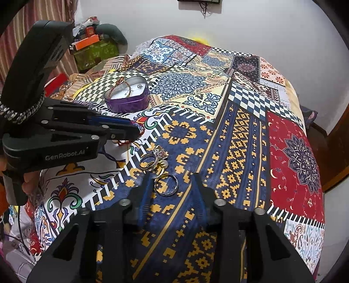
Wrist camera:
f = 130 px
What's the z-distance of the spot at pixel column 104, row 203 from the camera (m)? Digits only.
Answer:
0.10
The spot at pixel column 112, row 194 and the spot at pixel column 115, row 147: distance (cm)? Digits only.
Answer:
6
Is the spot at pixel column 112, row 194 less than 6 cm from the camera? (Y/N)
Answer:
N
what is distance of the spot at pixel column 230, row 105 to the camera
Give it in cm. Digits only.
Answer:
20
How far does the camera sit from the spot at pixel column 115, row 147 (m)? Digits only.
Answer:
0.15
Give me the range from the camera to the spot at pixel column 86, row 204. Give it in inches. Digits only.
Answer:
4
